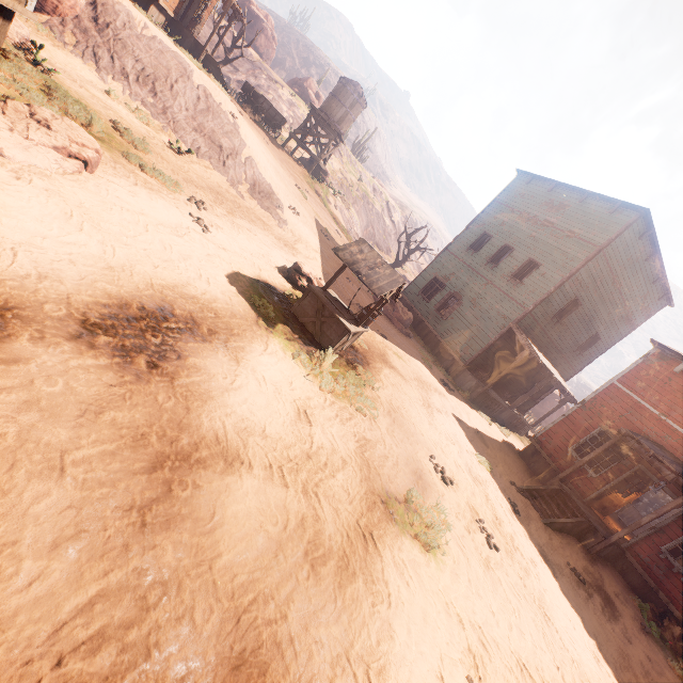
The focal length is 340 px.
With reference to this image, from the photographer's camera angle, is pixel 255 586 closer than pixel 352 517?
Yes

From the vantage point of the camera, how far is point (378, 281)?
7.38 m

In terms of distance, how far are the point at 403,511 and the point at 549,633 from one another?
342 centimetres

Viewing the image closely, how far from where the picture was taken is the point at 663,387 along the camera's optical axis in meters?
12.8

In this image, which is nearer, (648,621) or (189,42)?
(648,621)

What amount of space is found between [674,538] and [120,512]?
15129 mm

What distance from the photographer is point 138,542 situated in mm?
2480

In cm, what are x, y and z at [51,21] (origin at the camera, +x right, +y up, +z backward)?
(-913, 1007, -1076)

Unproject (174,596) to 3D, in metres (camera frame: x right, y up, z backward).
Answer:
(-1.17, -1.79, -2.40)

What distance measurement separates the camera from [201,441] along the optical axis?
3523 mm

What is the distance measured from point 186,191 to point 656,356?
1778cm

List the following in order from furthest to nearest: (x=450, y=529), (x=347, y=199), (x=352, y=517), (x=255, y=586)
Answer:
(x=347, y=199) → (x=450, y=529) → (x=352, y=517) → (x=255, y=586)

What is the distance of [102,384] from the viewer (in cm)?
321

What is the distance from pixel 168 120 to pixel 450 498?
14.9m

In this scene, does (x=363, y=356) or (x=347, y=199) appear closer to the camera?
(x=363, y=356)

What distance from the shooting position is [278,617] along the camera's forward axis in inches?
108

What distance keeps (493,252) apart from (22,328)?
2093 cm

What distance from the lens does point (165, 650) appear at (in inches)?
84.9

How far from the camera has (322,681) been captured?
102 inches

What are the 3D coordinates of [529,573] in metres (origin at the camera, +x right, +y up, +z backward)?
(3.75, -4.62, -6.80)

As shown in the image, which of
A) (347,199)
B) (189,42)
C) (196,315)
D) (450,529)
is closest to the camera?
(196,315)

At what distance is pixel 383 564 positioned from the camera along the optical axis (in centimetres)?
397

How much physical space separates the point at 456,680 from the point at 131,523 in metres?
3.56
